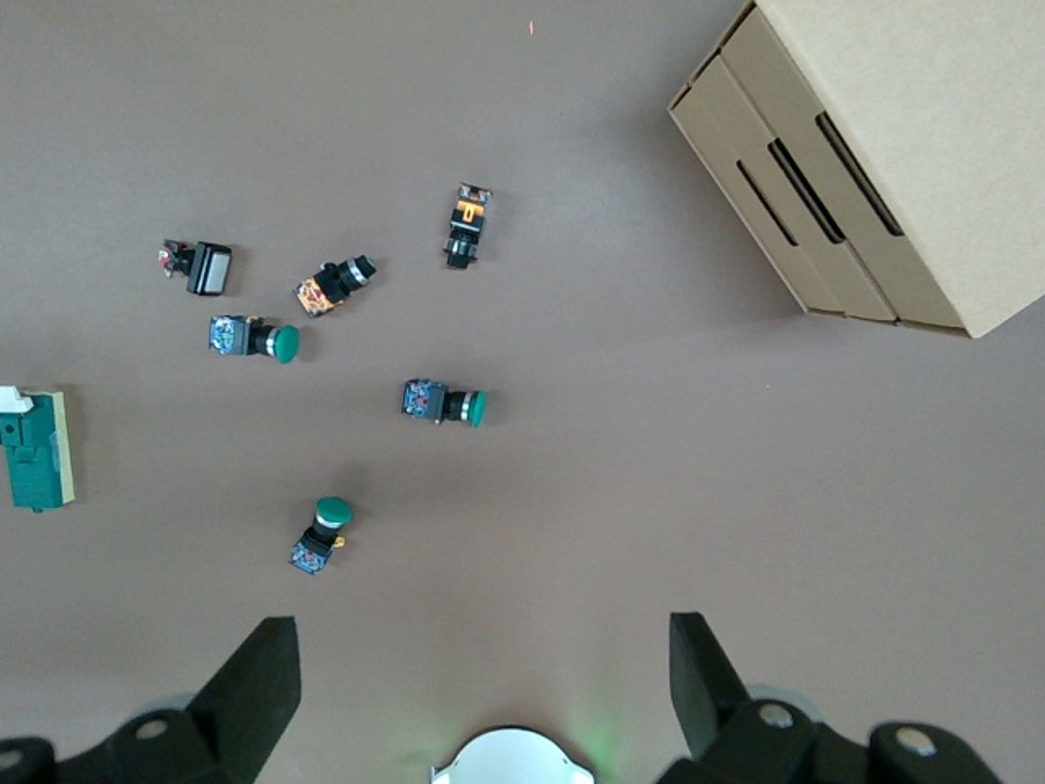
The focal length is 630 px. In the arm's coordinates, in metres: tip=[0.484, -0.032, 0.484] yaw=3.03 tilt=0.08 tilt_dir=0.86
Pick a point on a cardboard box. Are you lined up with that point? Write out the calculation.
Cardboard box: at (882, 147)
Where the gripper would land: (531, 368)
Offset right in the picture ≈ 0.209 m
Offset up in the picture ≈ 0.160 m
Picture right, in the arm's axes = (cos(yaw), sin(yaw)) = (cos(3.03), sin(3.03)) = (-0.994, 0.111)
Picture up, in the arm's axes = (-sin(yaw), cos(yaw)) = (-0.111, -0.994)
Move = offset right * picture right + offset up * picture up = 0.209 * (-0.994, 0.111) + 0.160 * (-0.111, -0.994) = (-0.226, -0.136) m
Goal = tip + move = (0.484, -0.032) + (-0.226, -0.136) = (0.258, -0.168) m
Distance to move = sqrt((-0.226)^2 + (-0.136)^2) = 0.264 m
Lined up (within 0.02 m)? 0.264 >= 0.02, so no
